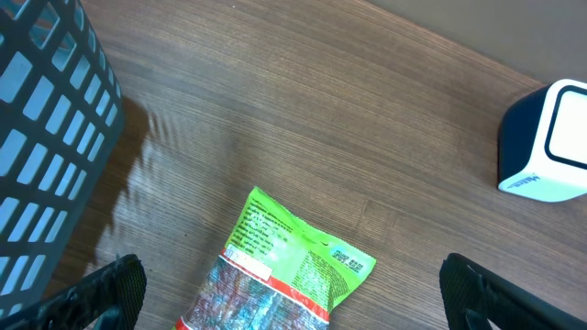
Which of the basket at (46, 137) and the snack bag at (285, 274) is at the greater distance from the camera?
=> snack bag
Judging from the image, how far is the snack bag at (285, 274) from the scanner at (546, 142)? [centimeters]
=> 31.4
Not the pixel distance, the real one: how far is pixel (263, 204) from the basket at (46, 137)? [centimeters]
=> 17.5
Pick the nearer of pixel (167, 298) and pixel (302, 64).
=> pixel (167, 298)
What depth would a depth sensor at the camera report for the scanner at (546, 142)? [centimeters]
=> 32.2
Need depth of pixel (185, 156) from the camera. [centimeters]
=> 32.8
How far are pixel (185, 156) and pixel (32, 17) from each other? [centimeters]
=> 18.2
